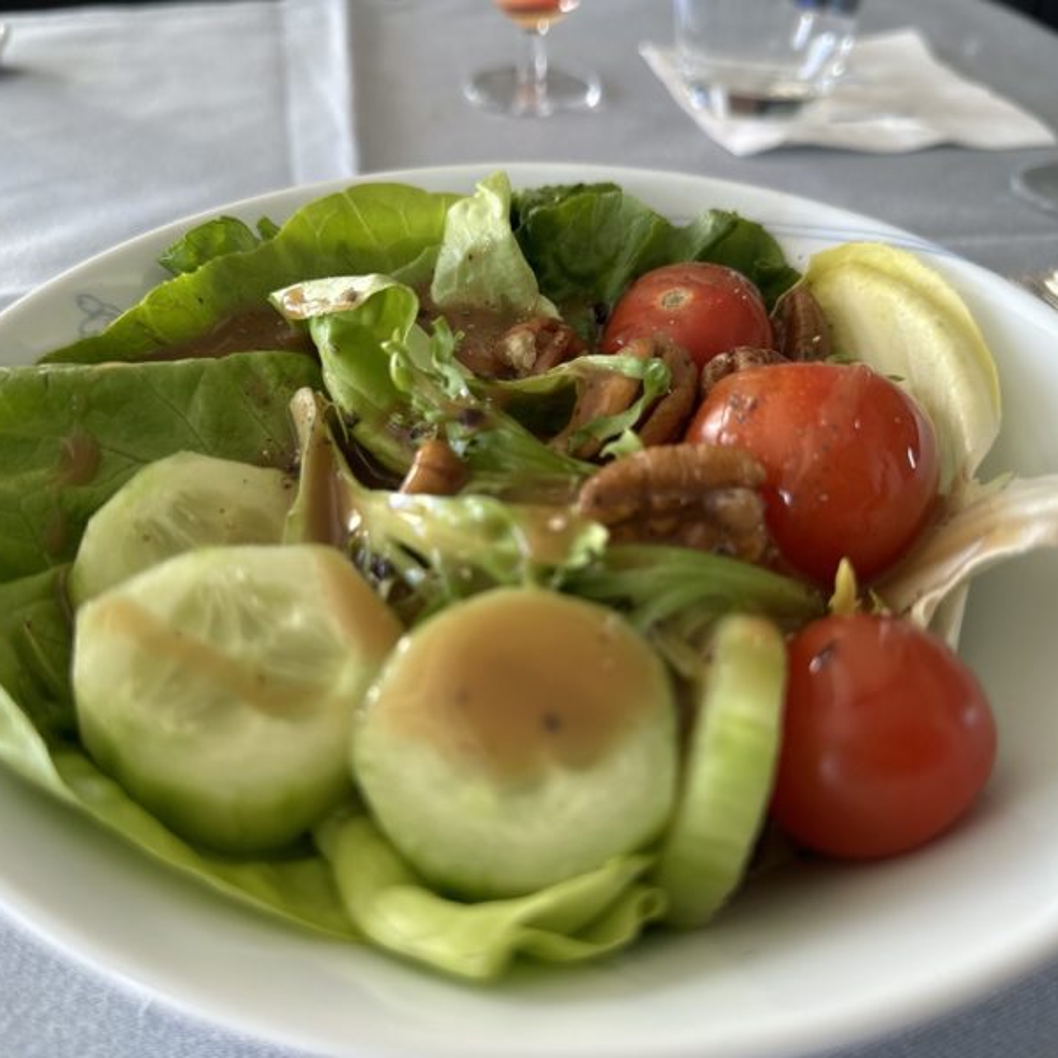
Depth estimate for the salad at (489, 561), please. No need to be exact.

20 cm

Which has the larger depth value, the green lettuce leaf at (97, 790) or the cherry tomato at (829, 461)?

the cherry tomato

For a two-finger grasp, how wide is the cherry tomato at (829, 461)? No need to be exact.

3 cm

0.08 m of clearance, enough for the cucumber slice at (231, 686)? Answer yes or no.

yes

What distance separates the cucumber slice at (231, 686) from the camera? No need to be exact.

19 cm

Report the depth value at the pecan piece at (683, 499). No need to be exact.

21 cm

